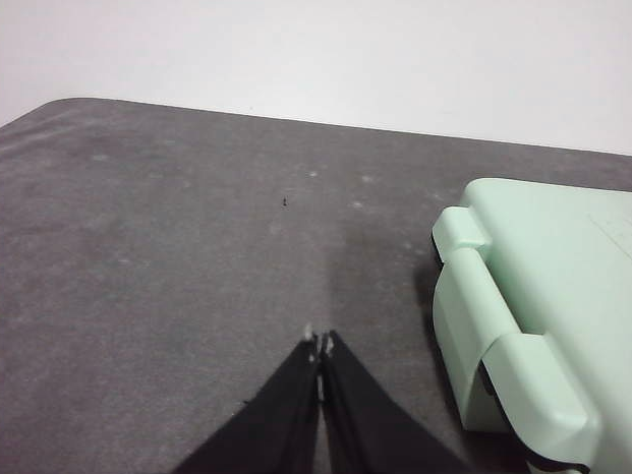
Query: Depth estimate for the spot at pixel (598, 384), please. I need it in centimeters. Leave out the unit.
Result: 17.7
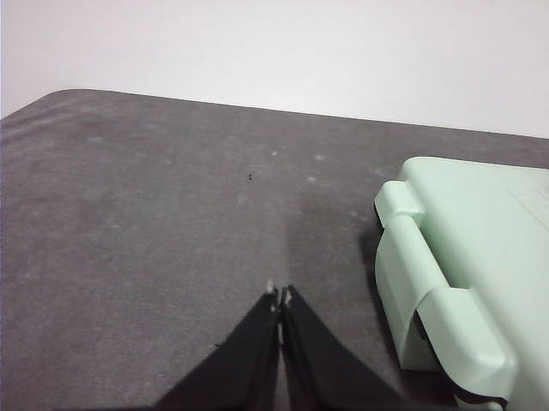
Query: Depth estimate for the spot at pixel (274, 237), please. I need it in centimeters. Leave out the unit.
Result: 36.3
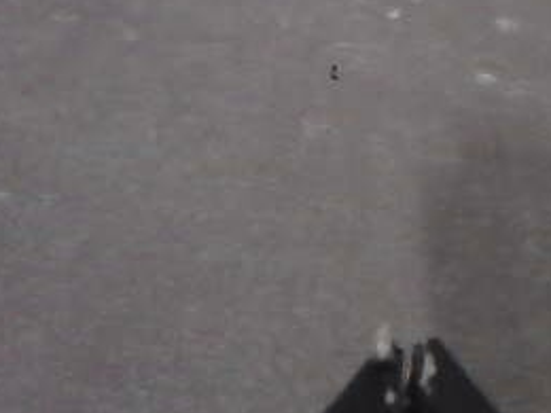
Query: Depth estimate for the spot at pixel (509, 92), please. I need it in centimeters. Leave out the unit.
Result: 45.1
